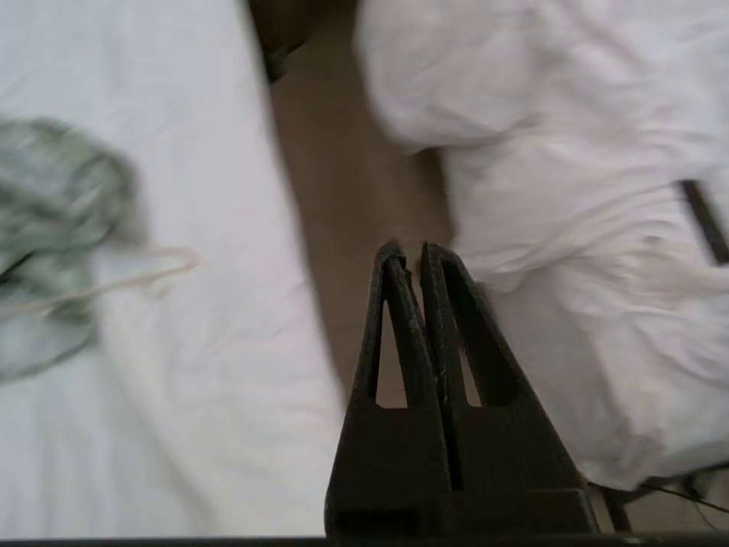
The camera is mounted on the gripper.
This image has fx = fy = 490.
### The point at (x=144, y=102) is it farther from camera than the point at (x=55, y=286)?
Yes

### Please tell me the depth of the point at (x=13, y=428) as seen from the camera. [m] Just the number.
0.497

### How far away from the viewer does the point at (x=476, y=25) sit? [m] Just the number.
0.921

